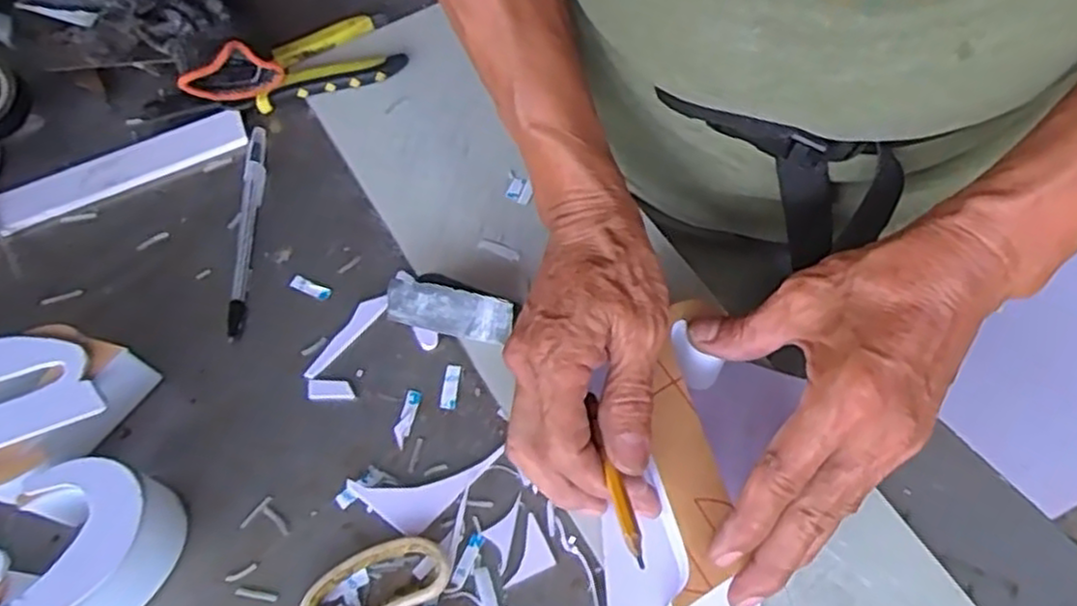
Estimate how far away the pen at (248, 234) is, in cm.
45.8
